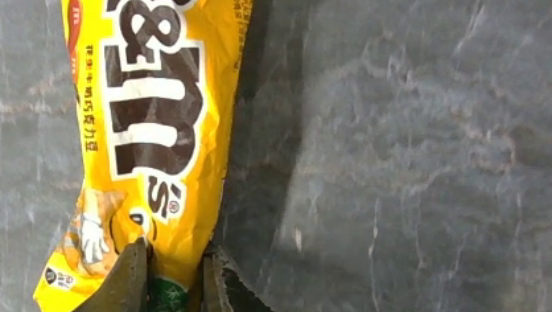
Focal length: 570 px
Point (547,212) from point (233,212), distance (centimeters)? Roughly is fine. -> About 8 centimetres
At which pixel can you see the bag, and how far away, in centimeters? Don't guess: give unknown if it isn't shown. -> (153,72), 13 centimetres
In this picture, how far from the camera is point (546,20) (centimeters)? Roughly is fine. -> About 15 centimetres
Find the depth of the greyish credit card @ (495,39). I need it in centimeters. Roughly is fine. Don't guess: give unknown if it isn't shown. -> unknown
